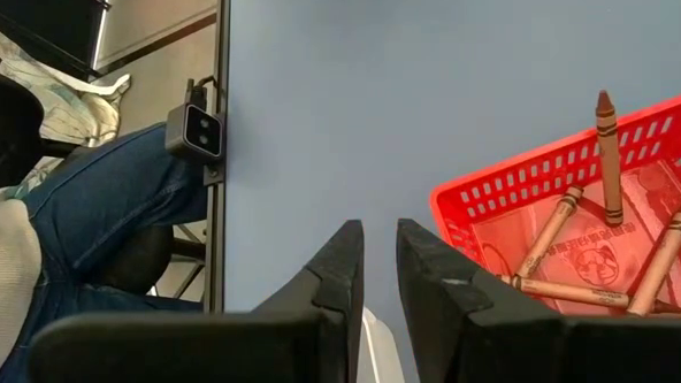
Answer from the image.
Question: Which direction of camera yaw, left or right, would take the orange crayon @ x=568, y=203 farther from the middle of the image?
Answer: Left

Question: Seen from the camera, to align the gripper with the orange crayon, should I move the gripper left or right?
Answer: Right

